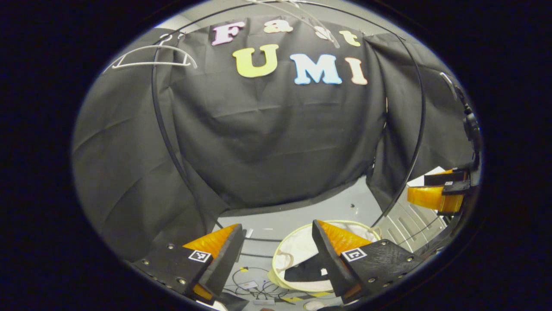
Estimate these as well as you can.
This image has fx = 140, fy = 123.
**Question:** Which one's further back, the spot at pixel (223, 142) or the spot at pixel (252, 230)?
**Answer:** the spot at pixel (252, 230)

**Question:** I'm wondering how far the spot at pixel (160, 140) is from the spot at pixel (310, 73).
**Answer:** 109.1cm

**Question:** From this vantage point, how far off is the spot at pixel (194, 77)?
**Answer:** 66.2cm

